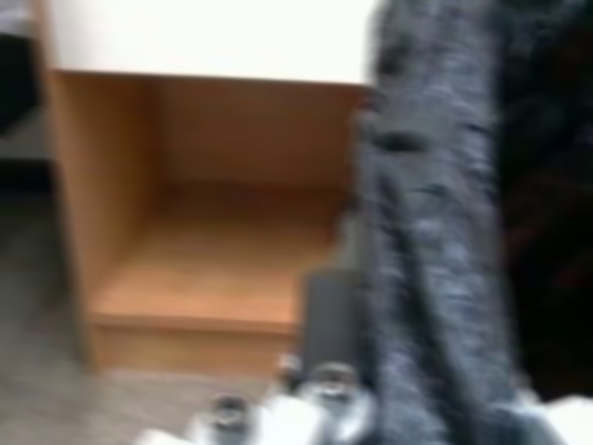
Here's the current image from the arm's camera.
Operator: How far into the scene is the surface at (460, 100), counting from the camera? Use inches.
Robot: roughly 4.2in
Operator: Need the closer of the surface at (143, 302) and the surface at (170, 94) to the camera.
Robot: the surface at (143, 302)
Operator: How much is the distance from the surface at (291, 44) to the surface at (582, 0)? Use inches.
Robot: roughly 14.3in
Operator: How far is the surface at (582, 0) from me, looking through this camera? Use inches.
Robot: roughly 5.8in
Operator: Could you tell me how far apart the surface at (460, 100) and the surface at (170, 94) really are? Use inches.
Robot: roughly 30.6in
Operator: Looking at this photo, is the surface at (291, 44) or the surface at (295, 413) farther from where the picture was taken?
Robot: the surface at (291, 44)
